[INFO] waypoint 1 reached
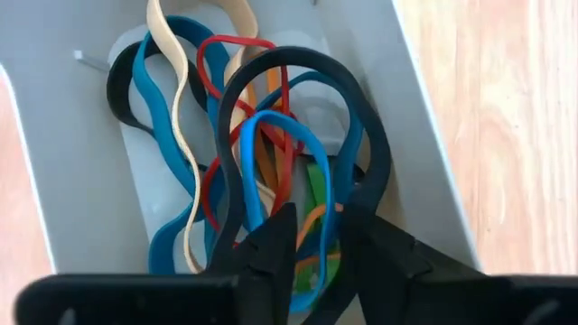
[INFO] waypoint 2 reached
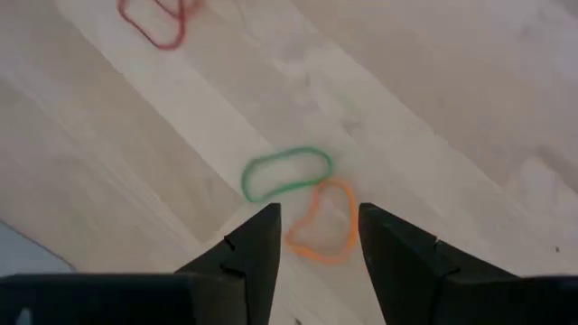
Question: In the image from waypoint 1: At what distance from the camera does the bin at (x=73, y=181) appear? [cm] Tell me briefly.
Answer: Maybe 12.5 cm.

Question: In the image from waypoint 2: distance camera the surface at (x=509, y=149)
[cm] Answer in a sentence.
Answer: Its depth is about 21.6 cm.

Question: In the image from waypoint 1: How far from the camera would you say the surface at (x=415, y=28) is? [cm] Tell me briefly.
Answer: About 15.7 cm from the camera.

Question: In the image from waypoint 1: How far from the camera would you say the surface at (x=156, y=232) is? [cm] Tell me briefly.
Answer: 14.7 cm from the camera.

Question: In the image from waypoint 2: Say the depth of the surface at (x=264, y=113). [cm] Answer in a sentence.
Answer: It's roughly 23.6 cm from the lens.

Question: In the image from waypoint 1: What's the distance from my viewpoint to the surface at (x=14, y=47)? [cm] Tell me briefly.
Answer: Roughly 11.4 cm.

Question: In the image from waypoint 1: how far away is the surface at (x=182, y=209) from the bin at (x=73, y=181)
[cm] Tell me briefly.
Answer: About 5.3 cm, straight-line.

